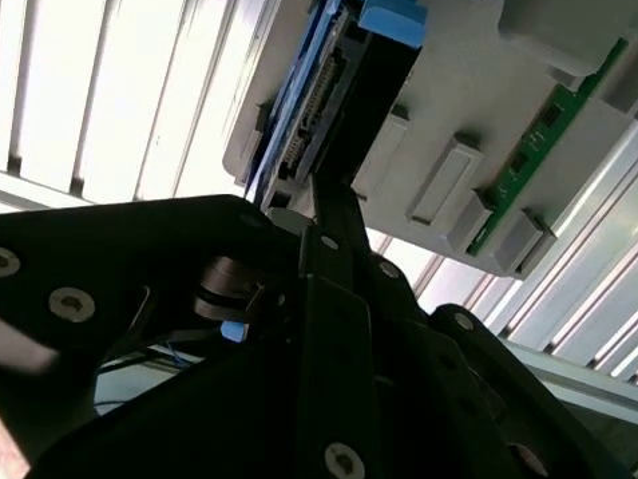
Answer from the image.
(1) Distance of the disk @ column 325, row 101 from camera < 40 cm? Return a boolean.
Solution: True
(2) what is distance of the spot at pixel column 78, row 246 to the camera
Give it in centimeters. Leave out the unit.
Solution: 8.5
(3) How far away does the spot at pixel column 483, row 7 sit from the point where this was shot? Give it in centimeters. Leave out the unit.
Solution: 27.4
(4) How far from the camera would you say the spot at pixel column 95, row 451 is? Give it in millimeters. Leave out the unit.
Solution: 60
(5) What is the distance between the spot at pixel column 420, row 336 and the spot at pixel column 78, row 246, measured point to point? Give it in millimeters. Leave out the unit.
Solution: 63
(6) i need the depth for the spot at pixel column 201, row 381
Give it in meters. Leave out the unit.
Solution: 0.077
